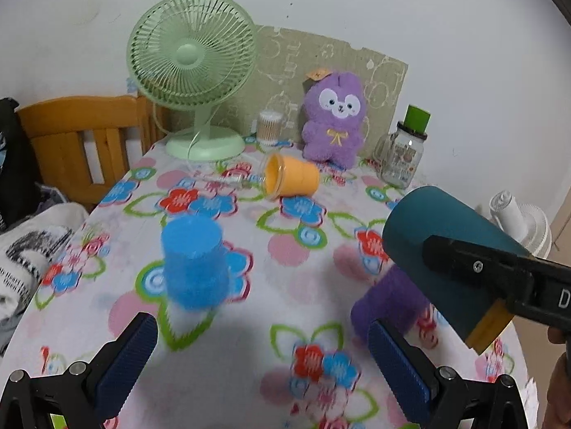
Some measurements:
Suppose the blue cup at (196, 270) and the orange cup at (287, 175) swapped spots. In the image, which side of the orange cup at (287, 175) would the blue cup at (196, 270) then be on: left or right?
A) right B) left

A)

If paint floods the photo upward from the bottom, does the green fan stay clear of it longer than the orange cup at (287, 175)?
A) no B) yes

B)

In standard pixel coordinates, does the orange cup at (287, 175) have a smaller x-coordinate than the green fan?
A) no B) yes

A)

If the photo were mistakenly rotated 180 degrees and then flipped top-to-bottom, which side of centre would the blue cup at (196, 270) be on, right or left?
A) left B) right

B)

